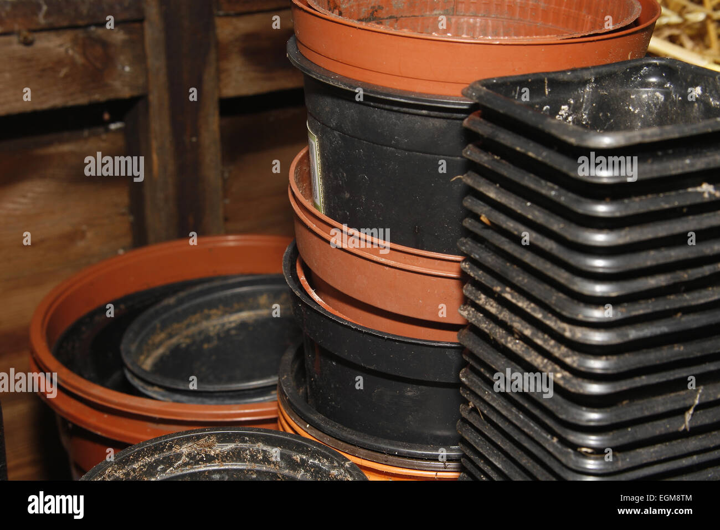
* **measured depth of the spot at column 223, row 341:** 47.8 inches
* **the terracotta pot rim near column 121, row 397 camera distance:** 38.0 inches
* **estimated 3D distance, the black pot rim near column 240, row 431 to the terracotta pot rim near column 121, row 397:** 6.9 inches
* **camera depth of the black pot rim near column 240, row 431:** 32.7 inches
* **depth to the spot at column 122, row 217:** 49.6 inches
